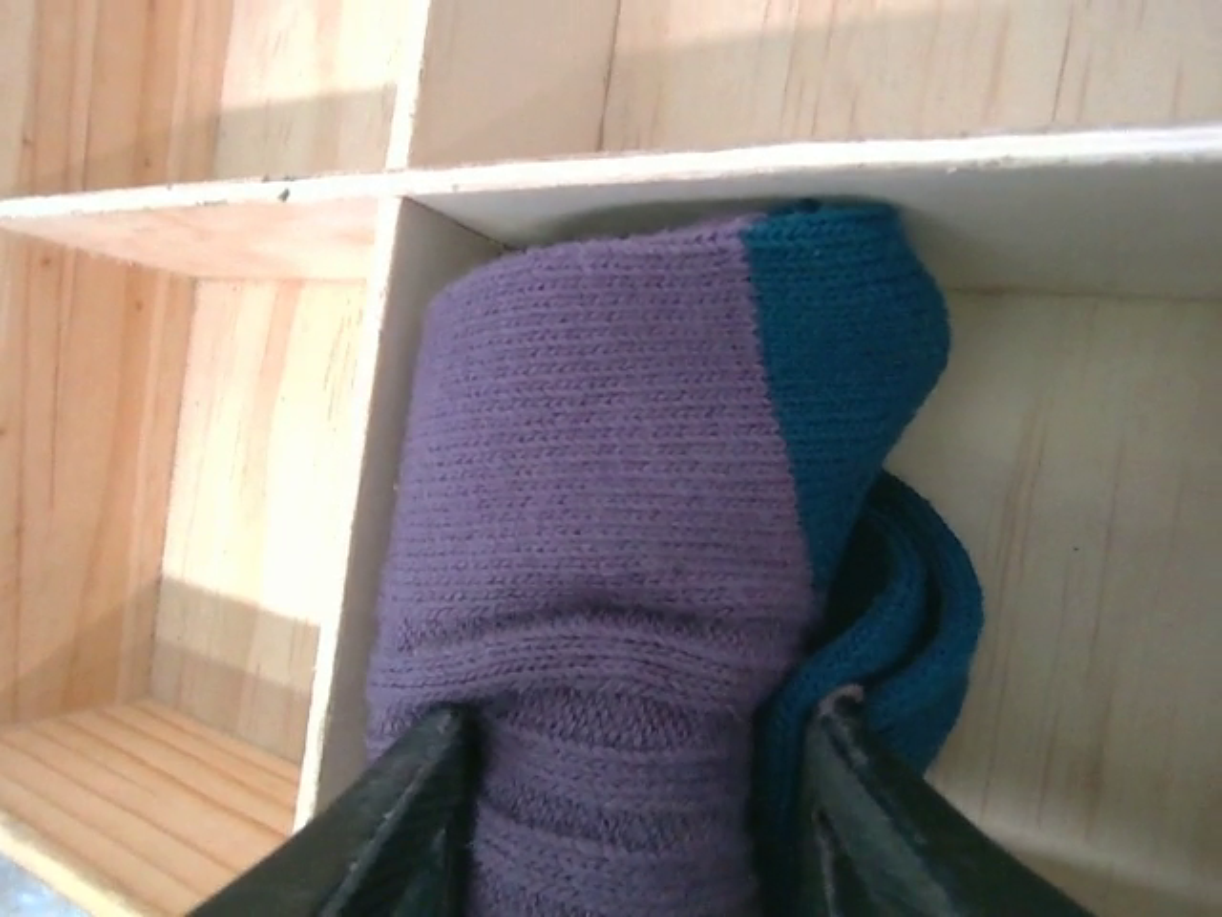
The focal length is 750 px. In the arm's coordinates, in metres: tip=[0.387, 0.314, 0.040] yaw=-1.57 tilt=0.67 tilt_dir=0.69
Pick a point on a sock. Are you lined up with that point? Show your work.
Sock: at (611, 574)
Going straight down, the gripper lands at: (634, 732)
Offset right in the picture ≈ 0.010 m (measured in the arm's xy plane; from this camera angle, the point appears left of the landing spot)
Offset up in the picture ≈ 0.023 m
Picture right, in the arm's axes = (cos(yaw), sin(yaw)) = (cos(-1.57), sin(-1.57)) = (0.001, -1.000)
Picture up, in the arm's axes = (-sin(yaw), cos(yaw)) = (1.000, 0.001)
Move = offset right * picture right + offset up * picture up = 0.010 * (0.001, -1.000) + 0.023 * (1.000, 0.001) = (0.023, -0.010) m
New position = tip + move = (0.387, 0.314) + (0.023, -0.010) = (0.410, 0.304) m
Length of the move = sqrt(0.023^2 + (-0.010)^2) = 0.025 m
Lined up (within 0.02 m)? 0.025 >= 0.02, so no
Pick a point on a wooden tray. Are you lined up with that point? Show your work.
Wooden tray: at (268, 230)
Going straight down, the gripper lands at: (634, 732)
Offset right in the picture ≈ -0.061 m
Offset up in the picture ≈ 0.073 m
Picture right, in the arm's axes = (cos(yaw), sin(yaw)) = (cos(-1.57), sin(-1.57)) = (0.001, -1.000)
Picture up, in the arm's axes = (-sin(yaw), cos(yaw)) = (1.000, 0.001)
Move = offset right * picture right + offset up * picture up = -0.061 * (0.001, -1.000) + 0.073 * (1.000, 0.001) = (0.073, 0.061) m
New position = tip + move = (0.387, 0.314) + (0.073, 0.061) = (0.460, 0.375) m
Length of the move = sqrt(0.073^2 + 0.061^2) = 0.095 m
Lined up (within 0.02 m)? 0.095 >= 0.02, so no
